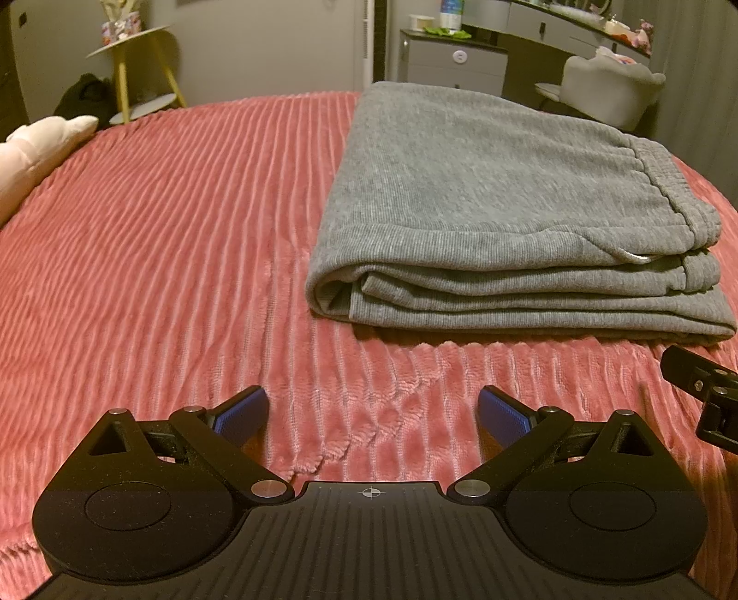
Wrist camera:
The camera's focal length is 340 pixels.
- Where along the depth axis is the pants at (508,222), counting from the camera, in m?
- The depth is 0.179m.
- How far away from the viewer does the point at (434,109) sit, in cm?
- 26.3cm from the camera.
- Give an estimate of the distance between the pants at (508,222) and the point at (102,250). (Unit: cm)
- approx 32.2cm
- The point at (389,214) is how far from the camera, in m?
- Somewhere near 0.178m.
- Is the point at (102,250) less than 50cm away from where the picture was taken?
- yes
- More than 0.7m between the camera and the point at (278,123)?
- no
